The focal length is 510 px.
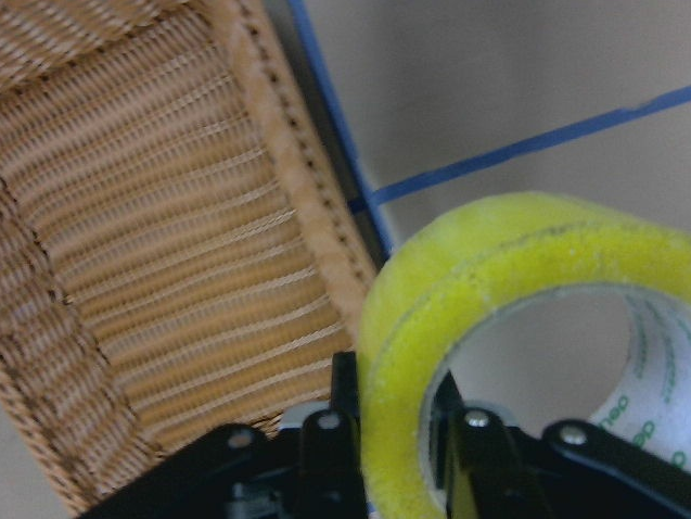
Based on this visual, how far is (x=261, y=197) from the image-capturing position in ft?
1.069

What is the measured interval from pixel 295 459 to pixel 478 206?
0.088 m

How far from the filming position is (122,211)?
334 mm

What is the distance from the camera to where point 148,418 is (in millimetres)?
365

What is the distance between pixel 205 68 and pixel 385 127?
0.117 meters

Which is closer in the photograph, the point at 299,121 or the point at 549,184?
the point at 299,121

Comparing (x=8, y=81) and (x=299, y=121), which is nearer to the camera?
(x=299, y=121)

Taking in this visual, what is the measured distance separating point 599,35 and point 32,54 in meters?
0.345

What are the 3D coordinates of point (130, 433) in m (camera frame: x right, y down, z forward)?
(-0.151, 0.122, 0.359)

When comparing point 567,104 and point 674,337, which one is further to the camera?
point 567,104

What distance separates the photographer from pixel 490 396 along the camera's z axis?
0.377m

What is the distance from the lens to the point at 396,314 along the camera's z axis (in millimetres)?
126

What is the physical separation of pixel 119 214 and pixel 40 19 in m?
0.118

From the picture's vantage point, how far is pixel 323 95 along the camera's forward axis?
0.323 meters

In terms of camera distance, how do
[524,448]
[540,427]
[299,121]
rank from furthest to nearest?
[540,427] → [299,121] → [524,448]

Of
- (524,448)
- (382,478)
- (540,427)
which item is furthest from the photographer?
(540,427)

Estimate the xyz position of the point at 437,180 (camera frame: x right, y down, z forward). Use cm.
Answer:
(6.1, -5.2, 33.7)

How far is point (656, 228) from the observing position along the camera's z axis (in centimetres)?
11.5

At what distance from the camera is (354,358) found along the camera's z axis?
14.5cm

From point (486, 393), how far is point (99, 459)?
0.273 meters

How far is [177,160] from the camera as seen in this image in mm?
325

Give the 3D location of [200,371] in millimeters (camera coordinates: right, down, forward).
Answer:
(-102, 79, 357)

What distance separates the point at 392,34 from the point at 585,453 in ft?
0.918
